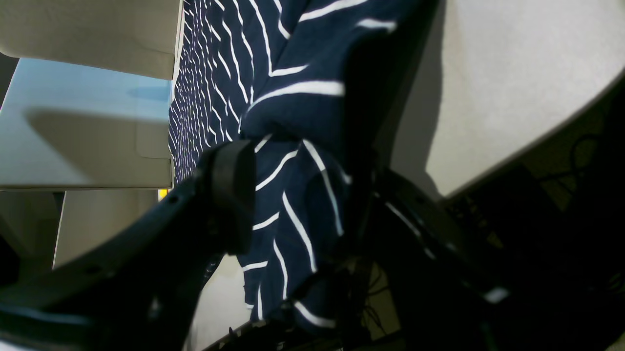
What's the depth of the point at [53, 123] in this frame? Round it. Tell me briefly. 0.58 metres from the camera.
Are the camera and the point at [414, 168] more than 0.058 metres apart? Write 1 for yes and 0 for no. 1
In terms of distance from the camera, by what margin does the point at [16, 140] exceed the point at [470, 57]? Round it. Tell me briefly. 0.47 metres.
Find the depth of the point at [62, 132]. Round it. Answer in a sentence. That's 0.58 metres.
What's the camera depth reading for the point at [27, 80]? Round it. Tell me briefly. 0.57 metres from the camera.
If you measured straight from the point at [470, 57] to the point at [414, 168] with a ruler, what would you get? Round it. Answer in a sentence. I'd say 0.04 metres.
